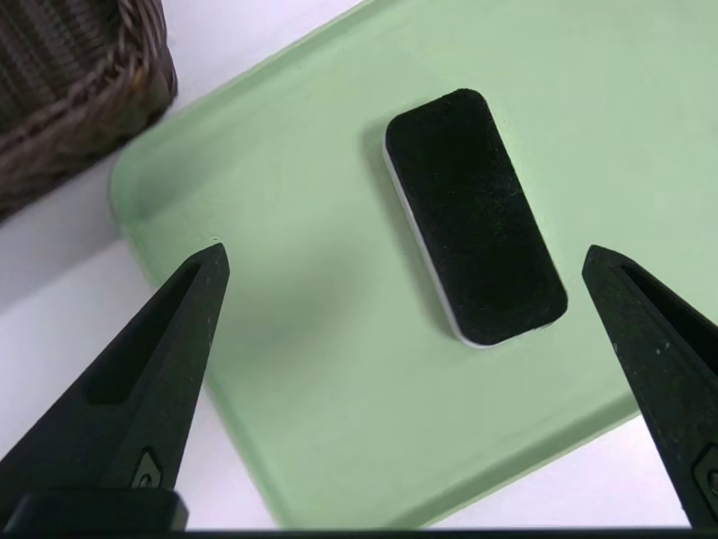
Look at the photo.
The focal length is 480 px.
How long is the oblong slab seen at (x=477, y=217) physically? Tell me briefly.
12.4 centimetres or so.
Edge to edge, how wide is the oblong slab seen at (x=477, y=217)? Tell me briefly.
Somewhere near 5.7 centimetres.
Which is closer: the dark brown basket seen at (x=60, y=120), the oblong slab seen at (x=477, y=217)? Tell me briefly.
The dark brown basket.
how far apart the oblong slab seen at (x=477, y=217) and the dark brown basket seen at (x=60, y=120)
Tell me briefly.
Just about 18.4 centimetres.
